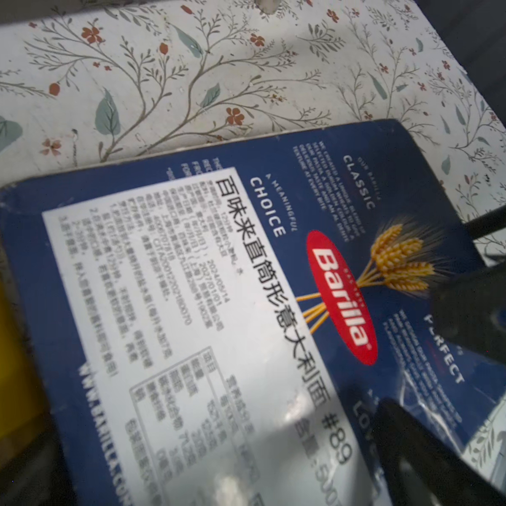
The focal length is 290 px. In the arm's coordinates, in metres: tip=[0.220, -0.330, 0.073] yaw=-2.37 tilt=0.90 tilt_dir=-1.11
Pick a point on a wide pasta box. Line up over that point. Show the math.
Wide pasta box: pixel (226, 276)
Going straight down, the gripper lands at: (232, 417)
Offset right in the picture ≈ -0.008 m
Offset up in the picture ≈ 0.039 m
Picture right, in the arm's axes = (cos(yaw), sin(yaw)) = (cos(-2.37), sin(-2.37)) = (-0.717, -0.697)
Picture up, in the arm's axes = (-sin(yaw), cos(yaw)) = (0.697, -0.717)
Move = offset right · picture right + offset up · picture up = -0.008 · (-0.717, -0.697) + 0.039 · (0.697, -0.717) = (0.033, -0.022) m
Goal = tip + move = (0.220, -0.330) + (0.033, -0.022) = (0.253, -0.352) m
Distance to move = √(0.033² + (-0.022)²) = 0.040 m
Lined up before the move (within 0.02 m)? 0.040 ≥ 0.02, so no
